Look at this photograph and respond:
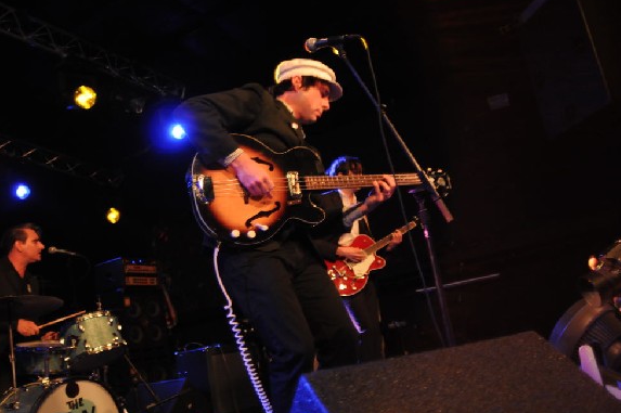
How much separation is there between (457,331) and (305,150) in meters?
4.25

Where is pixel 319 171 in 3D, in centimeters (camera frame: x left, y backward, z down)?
(-5, -302, -19)

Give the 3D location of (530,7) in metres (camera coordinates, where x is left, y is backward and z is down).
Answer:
(-2.33, -5.76, -2.11)

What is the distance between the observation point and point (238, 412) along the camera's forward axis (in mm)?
5393

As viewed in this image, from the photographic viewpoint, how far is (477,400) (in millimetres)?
1653

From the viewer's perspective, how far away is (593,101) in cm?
512

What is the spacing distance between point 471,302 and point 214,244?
4.60 metres

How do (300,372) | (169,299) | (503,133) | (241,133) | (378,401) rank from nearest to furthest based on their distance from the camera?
(378,401) < (300,372) < (241,133) < (503,133) < (169,299)

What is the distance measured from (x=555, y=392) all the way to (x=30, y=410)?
4.13m

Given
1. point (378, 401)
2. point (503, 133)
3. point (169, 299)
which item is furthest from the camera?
point (169, 299)

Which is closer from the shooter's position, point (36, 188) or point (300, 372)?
point (300, 372)

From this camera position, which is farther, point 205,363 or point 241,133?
point 205,363

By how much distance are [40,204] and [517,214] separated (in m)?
6.93

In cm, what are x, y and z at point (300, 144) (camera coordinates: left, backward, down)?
(5, -303, -35)

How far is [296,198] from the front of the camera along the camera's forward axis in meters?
2.82

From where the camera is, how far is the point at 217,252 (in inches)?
103

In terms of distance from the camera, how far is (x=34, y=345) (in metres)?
4.72

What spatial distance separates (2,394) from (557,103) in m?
6.37

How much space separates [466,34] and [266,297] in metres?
5.12

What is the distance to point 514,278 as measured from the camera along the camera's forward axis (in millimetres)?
6263

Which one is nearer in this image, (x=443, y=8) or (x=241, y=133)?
(x=241, y=133)

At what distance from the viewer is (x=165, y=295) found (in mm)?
7985

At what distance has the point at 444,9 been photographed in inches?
236
